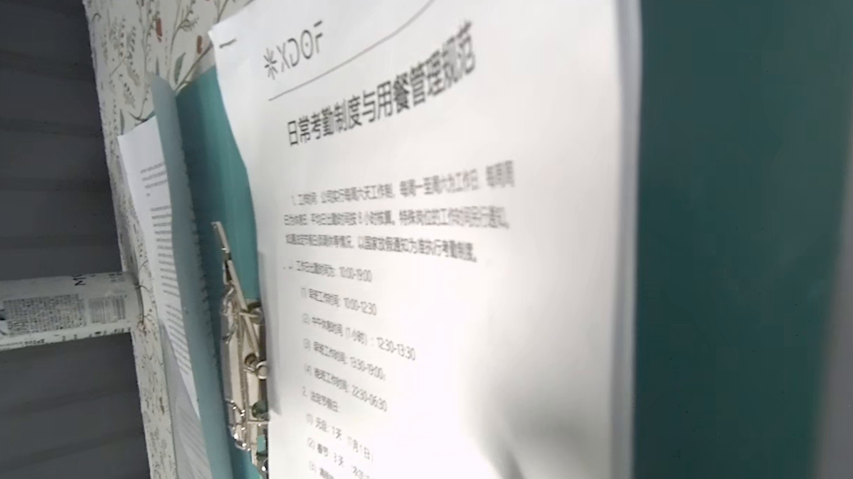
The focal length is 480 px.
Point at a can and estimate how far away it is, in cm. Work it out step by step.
Pixel: (15, 313)
Edges: (22, 280), (31, 345)
Apparent size = √((31 − 22)² + (345 − 280)²) = 66 px
Actual size ≈ 5.4 cm
Depth = focal length × actual size / apparent size = 480 × 5.4 / 66 = 39.3 cm
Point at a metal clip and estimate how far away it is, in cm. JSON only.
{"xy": [242, 313], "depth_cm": 21.8}
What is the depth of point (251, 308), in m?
0.217
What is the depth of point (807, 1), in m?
0.065
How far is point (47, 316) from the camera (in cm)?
42.2
